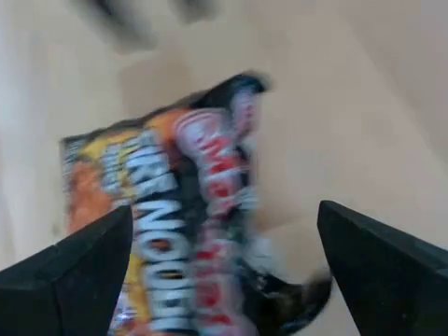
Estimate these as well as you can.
**Check: the dark Maruchan noodle packet at <162, 163> lies to the left of the end effector? Return a boolean.**
True

**What advance is still needed to bring the fingertips level with the dark Maruchan noodle packet at <162, 163>? In cm, please.**
1.1 centimeters

**Tell me whether the hand should shift up or down, as the wrist camera sees it, to point at the dark Maruchan noodle packet at <162, 163>.**
Up

